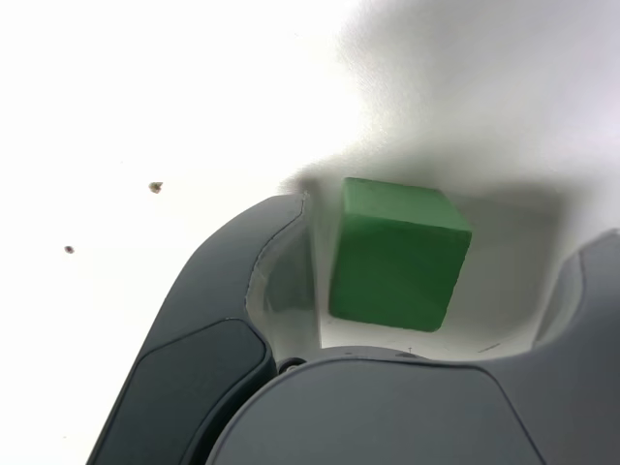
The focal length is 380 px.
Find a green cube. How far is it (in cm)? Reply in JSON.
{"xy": [398, 255], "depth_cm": 12.2}
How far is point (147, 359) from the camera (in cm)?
6.9
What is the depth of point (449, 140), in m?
0.145
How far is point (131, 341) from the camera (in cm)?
19.9
